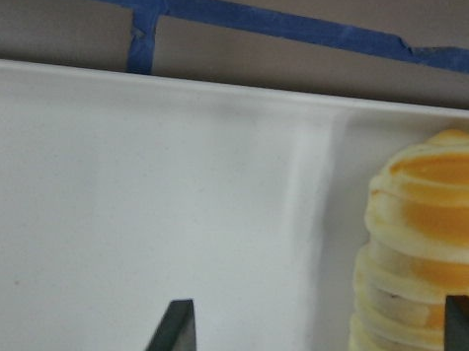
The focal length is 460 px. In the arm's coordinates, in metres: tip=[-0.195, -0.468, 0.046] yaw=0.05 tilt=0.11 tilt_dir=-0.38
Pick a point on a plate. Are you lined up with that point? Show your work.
Plate: at (126, 194)
Where the gripper would land: (299, 256)
Gap right in the picture ~ -0.073 m
Gap up in the picture ~ 0.033 m
Picture right, in the arm's axes = (cos(yaw), sin(yaw)) = (cos(0.05), sin(0.05)) = (0.999, 0.050)
Picture up, in the arm's axes = (-sin(yaw), cos(yaw)) = (-0.050, 0.999)
Move = gap right * picture right + gap up * picture up = -0.073 * (0.999, 0.050) + 0.033 * (-0.050, 0.999) = (-0.075, 0.029) m
Target = tip + move = (-0.195, -0.468) + (-0.075, 0.029) = (-0.270, -0.439) m
Distance to move = sqrt((-0.075)**2 + 0.029**2) = 0.080 m
Lined up (within 0.02 m)? 0.080 >= 0.02, so no
